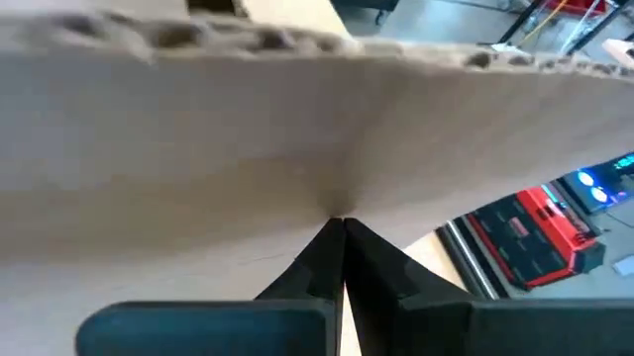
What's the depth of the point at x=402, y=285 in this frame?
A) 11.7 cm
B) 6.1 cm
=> B
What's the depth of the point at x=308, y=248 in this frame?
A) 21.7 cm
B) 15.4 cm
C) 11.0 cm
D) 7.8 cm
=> D
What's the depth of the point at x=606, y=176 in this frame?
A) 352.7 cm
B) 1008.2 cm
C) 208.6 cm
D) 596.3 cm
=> C
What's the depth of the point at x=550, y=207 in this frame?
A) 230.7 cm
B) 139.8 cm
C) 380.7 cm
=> B
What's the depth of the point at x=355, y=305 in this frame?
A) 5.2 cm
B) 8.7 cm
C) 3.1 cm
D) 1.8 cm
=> B
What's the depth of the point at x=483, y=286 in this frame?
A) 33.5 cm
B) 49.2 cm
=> B
